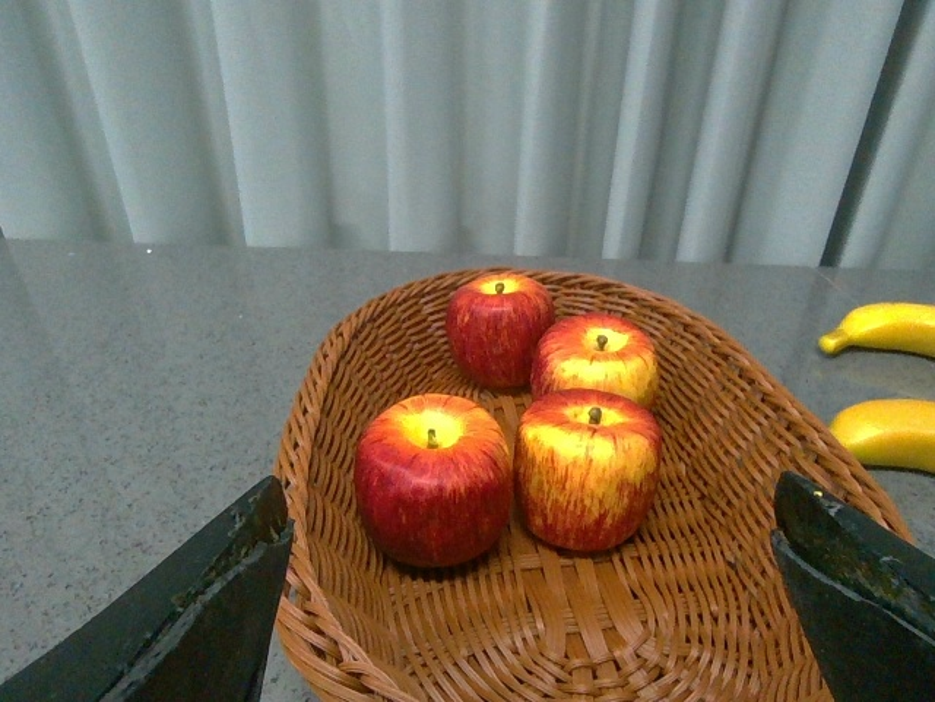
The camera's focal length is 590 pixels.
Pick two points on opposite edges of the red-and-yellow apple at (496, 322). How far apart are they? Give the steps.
True span ≈ 7.3 cm
Opposite edges: (473, 378), (517, 273)
Span in pixels = √((517 - 473)² + (378 - 273)²) = 114 px
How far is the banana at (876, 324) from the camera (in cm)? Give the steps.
True span ≈ 3.7 cm
Opposite edges: (876, 349), (877, 304)
Span in pixels = √((877 - 876)² + (349 - 304)²) = 45 px
Depth = focal length · true span / span in pixels = 590 · 3.7 / 45 = 48.5 cm
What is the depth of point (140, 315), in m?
0.506
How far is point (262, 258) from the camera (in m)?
0.634
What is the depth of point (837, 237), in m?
0.649
